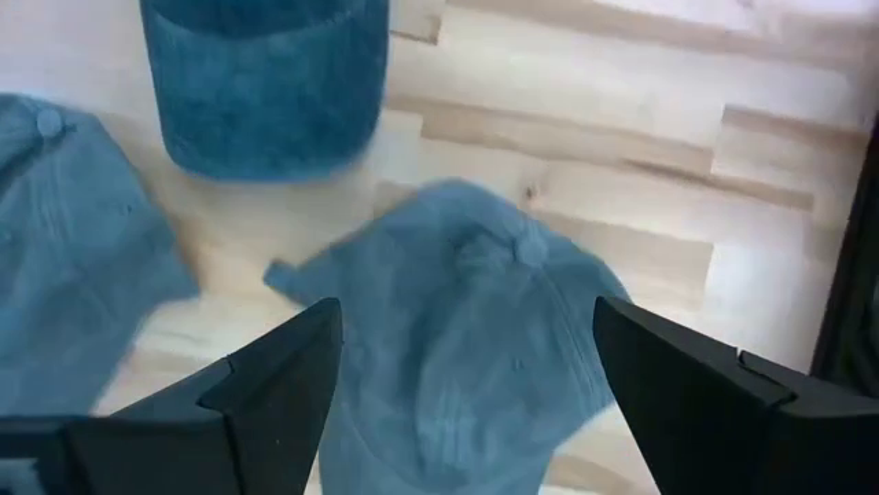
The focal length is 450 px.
is the top button at (50, 124) on the right of the claw?
no
Is the grey hat at (92, 268) placed to the right of the hand?
no
Does the top button at (50, 124) need to move down or up in the image so that it reaches the grey hat at (92, 268)?
down
So if the arm pushes the gripper 9 inches forward, do the fingertips end up past the grey hat at (92, 268) or not?
yes
